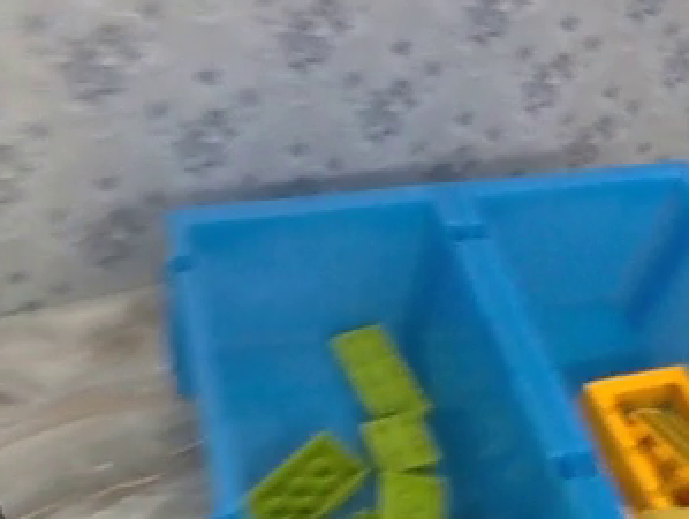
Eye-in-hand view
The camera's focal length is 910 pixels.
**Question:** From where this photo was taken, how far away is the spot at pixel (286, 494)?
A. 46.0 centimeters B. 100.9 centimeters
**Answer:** A.

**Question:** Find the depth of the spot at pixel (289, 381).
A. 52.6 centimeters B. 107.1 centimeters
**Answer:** A.

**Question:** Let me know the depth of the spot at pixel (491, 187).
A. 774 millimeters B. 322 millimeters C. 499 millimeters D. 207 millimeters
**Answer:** C.

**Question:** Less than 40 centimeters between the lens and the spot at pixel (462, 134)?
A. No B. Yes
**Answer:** A.

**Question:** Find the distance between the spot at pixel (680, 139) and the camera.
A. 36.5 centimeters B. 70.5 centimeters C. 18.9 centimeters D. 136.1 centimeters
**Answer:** B.

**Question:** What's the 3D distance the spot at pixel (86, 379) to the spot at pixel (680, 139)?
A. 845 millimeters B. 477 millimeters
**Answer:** B.

